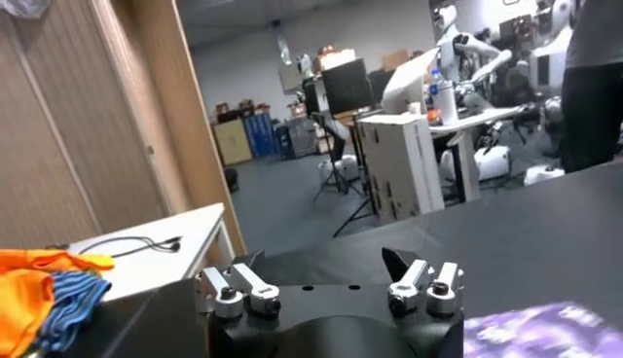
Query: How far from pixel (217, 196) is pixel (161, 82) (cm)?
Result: 80.2 cm
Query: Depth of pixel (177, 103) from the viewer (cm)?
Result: 201.8 cm
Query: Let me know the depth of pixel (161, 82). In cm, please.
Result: 201.1 cm
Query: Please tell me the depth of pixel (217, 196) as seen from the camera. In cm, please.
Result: 211.6 cm
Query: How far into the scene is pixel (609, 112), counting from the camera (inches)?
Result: 44.6 in
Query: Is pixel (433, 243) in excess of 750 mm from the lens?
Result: nope
